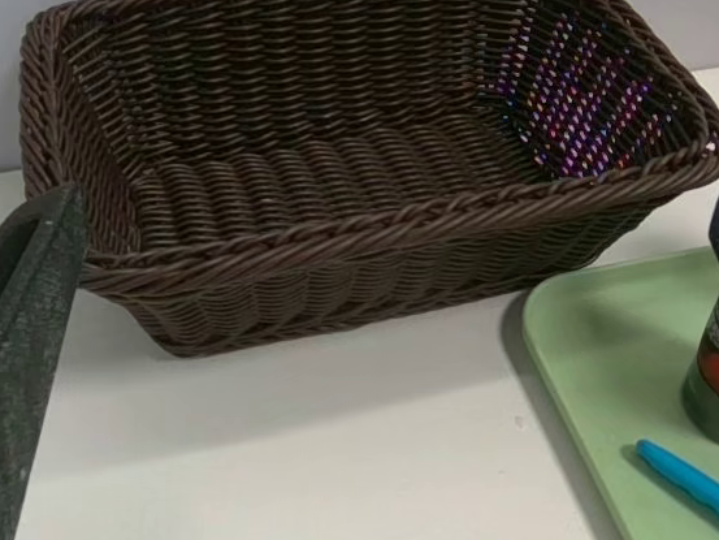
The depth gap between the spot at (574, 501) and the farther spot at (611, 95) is seven centimetres.
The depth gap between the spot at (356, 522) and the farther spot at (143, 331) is six centimetres.
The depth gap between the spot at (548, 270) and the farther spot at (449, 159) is seven centimetres.
